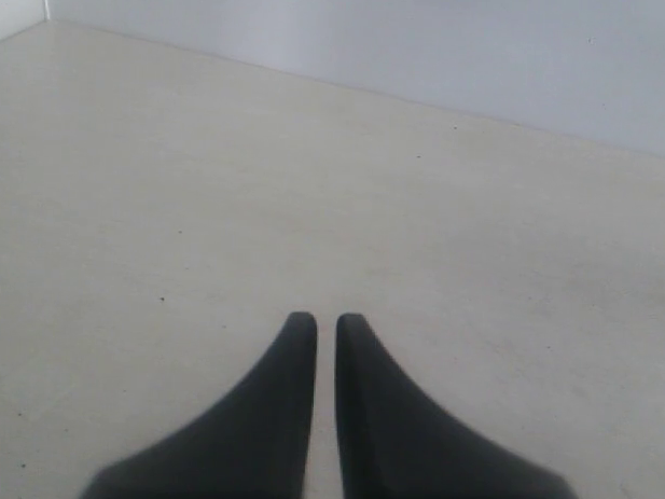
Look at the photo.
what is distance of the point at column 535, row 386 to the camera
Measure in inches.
Approximately 13.1in

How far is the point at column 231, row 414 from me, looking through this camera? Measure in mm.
Approximately 74mm

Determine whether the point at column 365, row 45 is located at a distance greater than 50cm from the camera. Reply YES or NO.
YES

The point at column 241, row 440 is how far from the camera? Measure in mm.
Approximately 66mm

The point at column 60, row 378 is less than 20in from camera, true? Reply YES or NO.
YES

